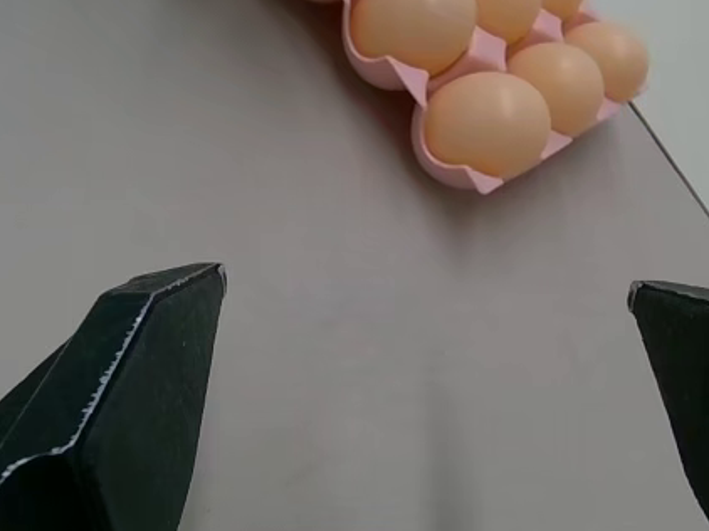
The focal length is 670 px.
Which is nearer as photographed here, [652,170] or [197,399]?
[197,399]

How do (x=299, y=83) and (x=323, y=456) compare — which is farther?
(x=299, y=83)

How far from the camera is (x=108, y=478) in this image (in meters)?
0.062

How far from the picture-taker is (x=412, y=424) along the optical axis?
0.643ft

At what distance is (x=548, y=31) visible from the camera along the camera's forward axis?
26.9cm

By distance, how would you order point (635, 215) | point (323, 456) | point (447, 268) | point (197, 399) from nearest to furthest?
point (197, 399) < point (323, 456) < point (447, 268) < point (635, 215)

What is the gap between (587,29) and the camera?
0.906 ft

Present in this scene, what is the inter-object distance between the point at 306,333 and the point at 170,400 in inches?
4.68

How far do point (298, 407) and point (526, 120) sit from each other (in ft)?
0.399

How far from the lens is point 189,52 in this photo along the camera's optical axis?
0.767 feet

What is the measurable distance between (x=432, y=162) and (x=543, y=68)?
0.198 ft

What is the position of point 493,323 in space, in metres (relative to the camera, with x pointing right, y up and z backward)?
(0.048, -0.020, -0.227)

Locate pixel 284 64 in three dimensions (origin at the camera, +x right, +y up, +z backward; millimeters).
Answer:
(-26, 76, -251)

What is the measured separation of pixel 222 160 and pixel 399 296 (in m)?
0.072

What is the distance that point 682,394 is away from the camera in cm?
8.7

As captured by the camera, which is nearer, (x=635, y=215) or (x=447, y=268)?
(x=447, y=268)

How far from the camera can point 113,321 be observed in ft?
0.235

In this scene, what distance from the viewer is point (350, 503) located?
6.96 inches

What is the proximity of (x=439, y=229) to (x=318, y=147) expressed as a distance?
0.053 metres

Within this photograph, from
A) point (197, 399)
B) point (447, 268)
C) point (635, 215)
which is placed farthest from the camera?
point (635, 215)

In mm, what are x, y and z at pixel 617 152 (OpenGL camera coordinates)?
(125, 54, -307)

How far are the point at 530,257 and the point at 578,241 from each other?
1.15 inches

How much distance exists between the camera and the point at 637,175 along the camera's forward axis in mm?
304
